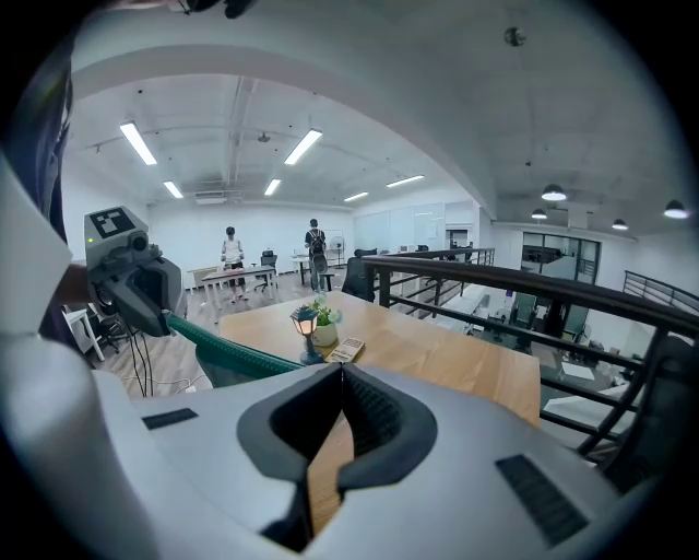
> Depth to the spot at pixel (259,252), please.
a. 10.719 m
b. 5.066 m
b.
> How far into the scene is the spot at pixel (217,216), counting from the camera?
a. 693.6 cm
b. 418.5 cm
b.
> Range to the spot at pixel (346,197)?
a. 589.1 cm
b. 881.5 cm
a.
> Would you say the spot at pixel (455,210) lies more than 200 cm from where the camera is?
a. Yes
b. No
a.
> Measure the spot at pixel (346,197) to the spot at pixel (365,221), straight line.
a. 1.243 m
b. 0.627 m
a.
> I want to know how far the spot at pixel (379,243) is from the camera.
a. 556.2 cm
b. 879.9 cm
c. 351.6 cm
a.
